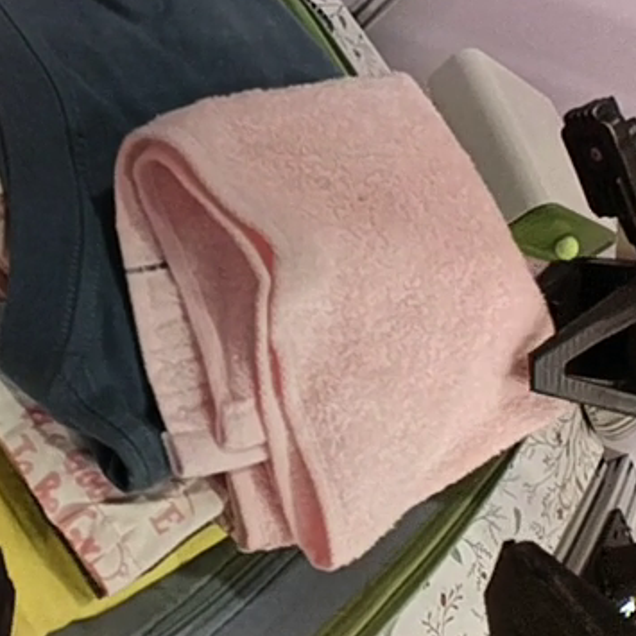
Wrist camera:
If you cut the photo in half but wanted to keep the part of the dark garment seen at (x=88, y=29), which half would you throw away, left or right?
right
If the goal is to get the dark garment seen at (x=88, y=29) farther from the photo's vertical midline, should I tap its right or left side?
right
